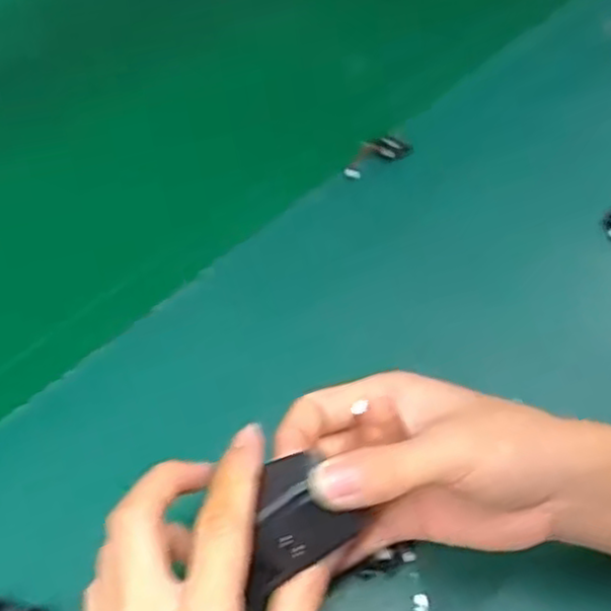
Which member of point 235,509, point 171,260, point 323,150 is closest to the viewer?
point 235,509

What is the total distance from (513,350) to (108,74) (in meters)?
0.528

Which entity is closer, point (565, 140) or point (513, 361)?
point (565, 140)

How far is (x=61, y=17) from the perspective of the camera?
792 mm

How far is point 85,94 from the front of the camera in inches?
32.29

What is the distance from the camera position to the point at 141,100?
81.6 centimetres

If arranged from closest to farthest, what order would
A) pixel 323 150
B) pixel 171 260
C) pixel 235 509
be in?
1. pixel 235 509
2. pixel 323 150
3. pixel 171 260

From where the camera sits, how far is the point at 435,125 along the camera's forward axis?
67.5 cm

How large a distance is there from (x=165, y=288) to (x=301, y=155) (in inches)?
8.85

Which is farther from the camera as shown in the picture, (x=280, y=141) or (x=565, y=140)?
(x=280, y=141)

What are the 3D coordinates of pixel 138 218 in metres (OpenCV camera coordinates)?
(-0.189, -0.099, 0.852)

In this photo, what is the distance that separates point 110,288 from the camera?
86.7 centimetres

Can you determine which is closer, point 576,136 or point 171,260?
point 576,136

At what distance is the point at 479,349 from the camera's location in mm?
799

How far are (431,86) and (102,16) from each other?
14.37 inches

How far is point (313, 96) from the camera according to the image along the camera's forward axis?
2.401 feet

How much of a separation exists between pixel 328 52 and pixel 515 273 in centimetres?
28.8

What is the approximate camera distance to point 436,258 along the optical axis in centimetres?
75.5

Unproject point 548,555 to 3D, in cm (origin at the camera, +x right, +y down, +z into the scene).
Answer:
(12.2, 12.5, 36.5)

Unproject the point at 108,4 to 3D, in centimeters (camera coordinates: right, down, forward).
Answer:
(-20.4, -31.3, 78.3)

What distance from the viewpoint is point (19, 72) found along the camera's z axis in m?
0.812

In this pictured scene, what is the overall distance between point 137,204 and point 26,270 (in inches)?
5.83

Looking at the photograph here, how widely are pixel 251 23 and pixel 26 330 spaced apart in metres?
0.426
